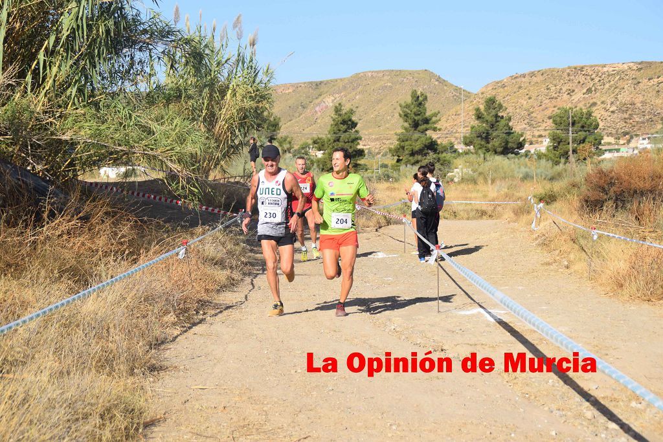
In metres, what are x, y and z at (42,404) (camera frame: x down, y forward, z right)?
(1.10, 3.99, -1.74)

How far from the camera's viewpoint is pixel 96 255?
27.9ft

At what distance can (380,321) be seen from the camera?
7535 mm

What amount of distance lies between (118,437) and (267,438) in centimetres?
90

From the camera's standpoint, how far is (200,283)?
875cm

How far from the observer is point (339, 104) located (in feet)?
158

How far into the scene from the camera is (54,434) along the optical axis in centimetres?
373

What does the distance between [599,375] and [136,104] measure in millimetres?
9326

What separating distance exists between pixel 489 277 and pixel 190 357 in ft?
20.6

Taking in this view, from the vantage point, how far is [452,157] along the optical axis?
181 ft

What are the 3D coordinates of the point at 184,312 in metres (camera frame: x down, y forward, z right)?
(1.05, 7.57, -1.68)

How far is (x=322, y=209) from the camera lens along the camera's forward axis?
21.1 meters

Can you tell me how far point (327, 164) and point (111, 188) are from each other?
35.0 meters

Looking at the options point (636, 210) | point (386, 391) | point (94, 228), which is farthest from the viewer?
point (636, 210)

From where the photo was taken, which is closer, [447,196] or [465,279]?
[465,279]

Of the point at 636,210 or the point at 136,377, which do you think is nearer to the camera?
the point at 136,377

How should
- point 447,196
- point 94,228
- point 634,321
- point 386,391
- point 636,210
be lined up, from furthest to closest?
point 447,196, point 636,210, point 94,228, point 634,321, point 386,391

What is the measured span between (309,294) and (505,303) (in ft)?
16.2

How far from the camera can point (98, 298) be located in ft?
21.7

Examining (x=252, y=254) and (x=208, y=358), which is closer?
(x=208, y=358)

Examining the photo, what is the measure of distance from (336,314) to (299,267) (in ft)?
14.4

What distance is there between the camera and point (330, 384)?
5305mm

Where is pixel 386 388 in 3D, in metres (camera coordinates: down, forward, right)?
(1.32, 5.20, 0.43)
